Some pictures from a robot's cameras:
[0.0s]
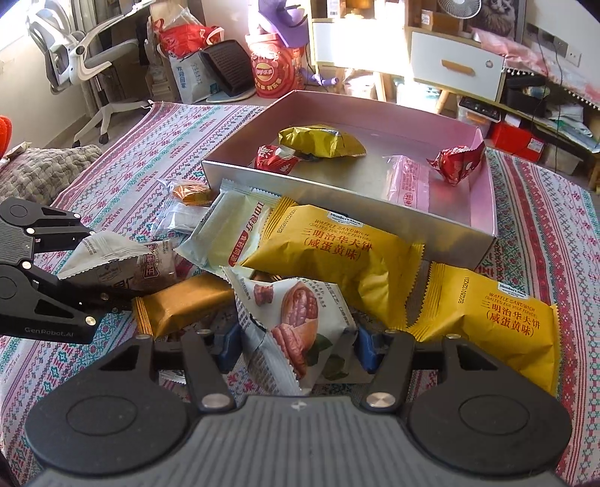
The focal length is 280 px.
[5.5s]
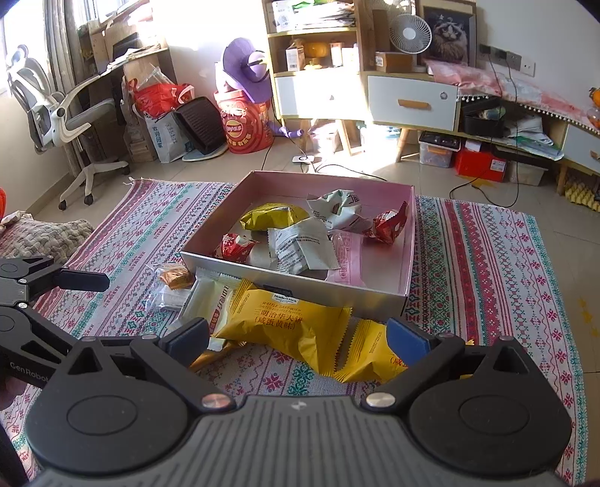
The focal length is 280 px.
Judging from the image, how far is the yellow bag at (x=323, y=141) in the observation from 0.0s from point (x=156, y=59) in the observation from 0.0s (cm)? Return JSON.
{"estimate_cm": 162.6}
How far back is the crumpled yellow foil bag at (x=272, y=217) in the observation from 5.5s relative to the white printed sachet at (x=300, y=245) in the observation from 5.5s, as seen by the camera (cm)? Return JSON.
{"estimate_cm": 6.4}
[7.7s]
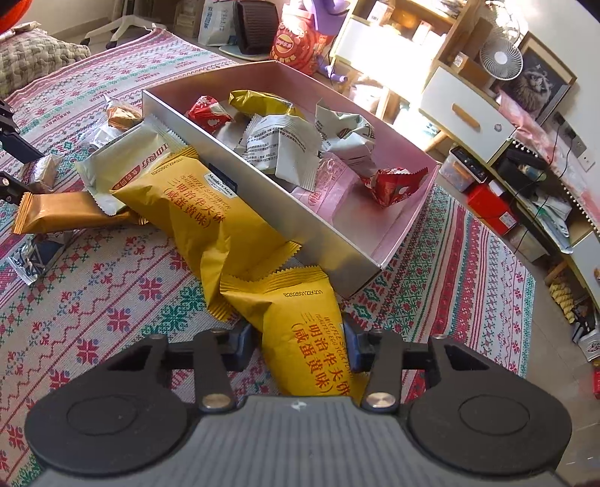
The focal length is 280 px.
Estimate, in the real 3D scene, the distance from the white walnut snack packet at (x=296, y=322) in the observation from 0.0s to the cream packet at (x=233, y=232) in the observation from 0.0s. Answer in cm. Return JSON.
{"estimate_cm": 11.6}
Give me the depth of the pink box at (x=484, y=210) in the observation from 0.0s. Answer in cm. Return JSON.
{"estimate_cm": 19.4}
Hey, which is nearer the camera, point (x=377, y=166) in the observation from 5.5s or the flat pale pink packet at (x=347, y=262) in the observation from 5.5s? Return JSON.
{"estimate": "flat pale pink packet at (x=347, y=262) in the observation from 5.5s"}
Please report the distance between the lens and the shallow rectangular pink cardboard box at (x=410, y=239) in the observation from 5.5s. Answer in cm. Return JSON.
{"estimate_cm": 29.2}
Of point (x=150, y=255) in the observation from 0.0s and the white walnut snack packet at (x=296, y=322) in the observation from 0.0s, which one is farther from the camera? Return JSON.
{"estimate": "point (x=150, y=255) in the observation from 0.0s"}
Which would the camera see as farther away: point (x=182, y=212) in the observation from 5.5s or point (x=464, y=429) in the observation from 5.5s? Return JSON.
{"estimate": "point (x=182, y=212) in the observation from 5.5s"}
